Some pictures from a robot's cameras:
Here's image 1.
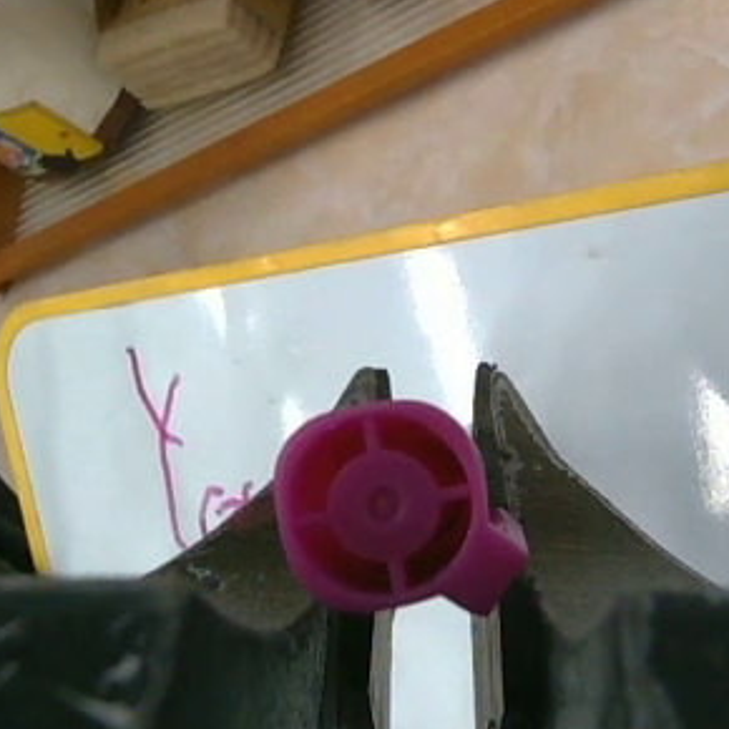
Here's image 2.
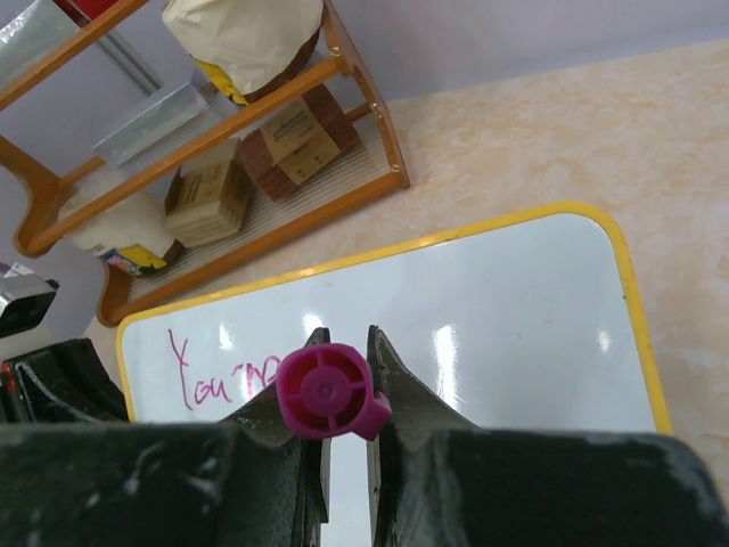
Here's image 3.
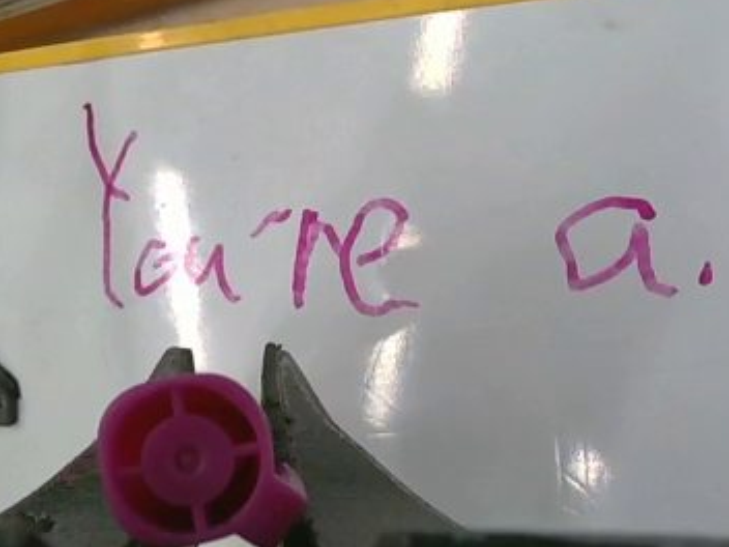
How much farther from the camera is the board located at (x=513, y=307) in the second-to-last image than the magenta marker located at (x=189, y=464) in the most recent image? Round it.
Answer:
14 centimeters
